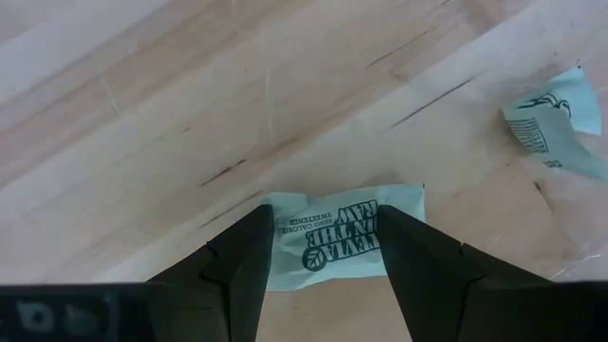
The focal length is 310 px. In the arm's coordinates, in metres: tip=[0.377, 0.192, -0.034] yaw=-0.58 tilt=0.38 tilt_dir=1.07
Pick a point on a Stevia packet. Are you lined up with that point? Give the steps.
Stevia packet: pixel (342, 234)
Spot straight below the gripper: (332, 222)
Error right in the picture ≈ 0.003 m
Error up in the picture ≈ -0.003 m
Picture right, in the arm's axes = (cos(yaw), sin(yaw)) = (cos(-0.58), sin(-0.58)) = (0.836, -0.548)
Picture up, in the arm's axes = (-sin(yaw), cos(yaw)) = (0.548, 0.836)
Move = error right * picture right + error up * picture up = 0.003 * (0.836, -0.548) + (-0.003) * (0.548, 0.836) = (0.001, -0.004) m
Goal = tip + move = (0.377, 0.192) + (0.001, -0.004) = (0.378, 0.188) m
Length of the move = sqrt(0.001^2 + (-0.004)^2) = 0.004 m
Lined up (within 0.02 m)? 0.004 < 0.02, so yes
